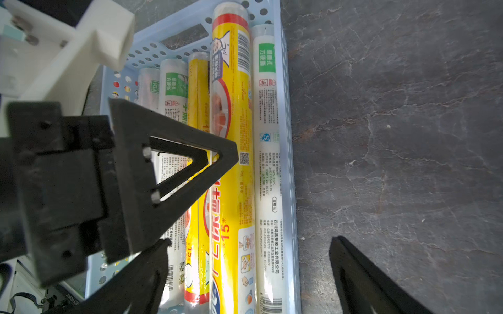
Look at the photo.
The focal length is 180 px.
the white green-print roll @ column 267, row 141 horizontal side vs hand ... right
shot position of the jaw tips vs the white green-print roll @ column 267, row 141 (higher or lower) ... lower
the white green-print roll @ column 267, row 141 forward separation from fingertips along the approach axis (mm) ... 101
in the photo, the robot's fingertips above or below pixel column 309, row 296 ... above
